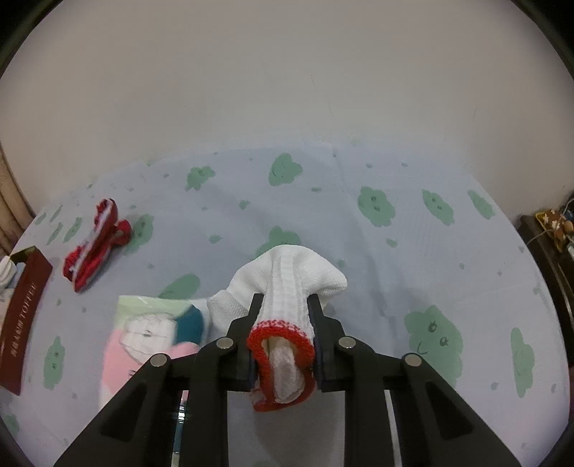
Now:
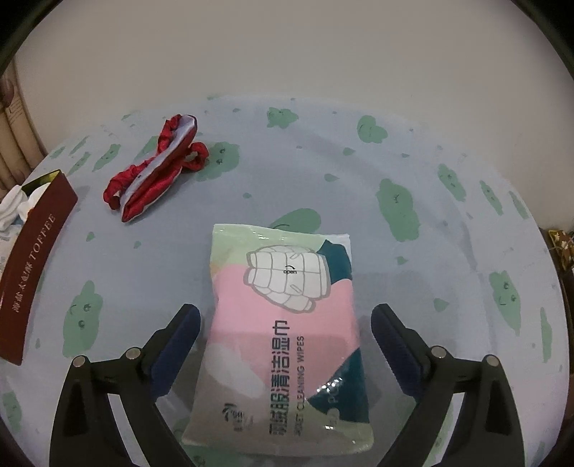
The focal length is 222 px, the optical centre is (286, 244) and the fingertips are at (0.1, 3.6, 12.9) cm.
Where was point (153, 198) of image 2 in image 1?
[91, 273]
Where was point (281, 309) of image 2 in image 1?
[134, 362]
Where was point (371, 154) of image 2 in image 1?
[273, 200]
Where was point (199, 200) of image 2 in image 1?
[120, 273]
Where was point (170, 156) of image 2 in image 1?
[98, 240]
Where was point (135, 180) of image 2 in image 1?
[78, 260]
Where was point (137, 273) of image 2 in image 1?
[82, 331]
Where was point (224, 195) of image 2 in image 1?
[136, 267]
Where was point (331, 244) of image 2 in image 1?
[192, 309]
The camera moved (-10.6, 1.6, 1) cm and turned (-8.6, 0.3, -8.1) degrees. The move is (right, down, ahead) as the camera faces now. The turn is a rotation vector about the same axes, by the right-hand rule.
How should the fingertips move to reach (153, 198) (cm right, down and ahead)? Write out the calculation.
Same point in image 1: (91, 273)
Lens distortion: too large to triangulate
Estimated depth ≈ 16.6 cm
Right of the camera ≈ -11.6 cm
Down from the camera ≈ -4.0 cm
Offset = (right, down, depth) − fingertips = (-11.6, -4.0, 16.6) − (0.1, 3.6, 12.9) = (-11.7, -7.6, 3.7) cm
If I closed now, would that point be between the fingertips? no
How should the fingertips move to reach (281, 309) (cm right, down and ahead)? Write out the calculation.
Same point in image 1: (134, 362)
Lens distortion: too large to triangulate
Estimated depth ≈ 10.4 cm
Right of the camera ≈ -0.2 cm
Down from the camera ≈ 3.2 cm
Offset = (right, down, depth) − fingertips = (-0.2, 3.2, 10.4) − (0.1, 3.6, 12.9) = (-0.3, -0.4, -2.5) cm
If I closed now, would that point be between the fingertips? maybe
